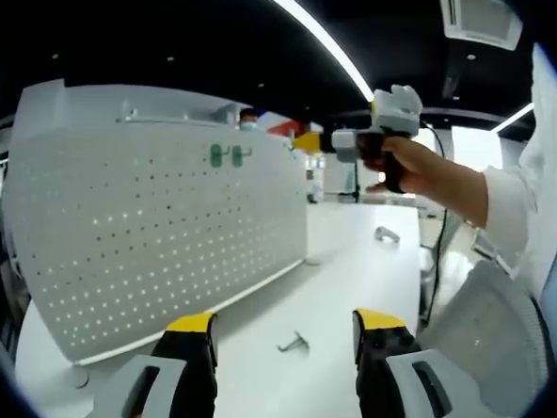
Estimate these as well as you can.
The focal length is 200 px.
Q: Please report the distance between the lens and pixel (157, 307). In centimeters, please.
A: Depth: 27.3 cm.
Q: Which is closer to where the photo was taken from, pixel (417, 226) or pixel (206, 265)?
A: Pixel (206, 265), I think.
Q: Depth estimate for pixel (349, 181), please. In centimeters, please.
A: Approximately 223.2 cm.
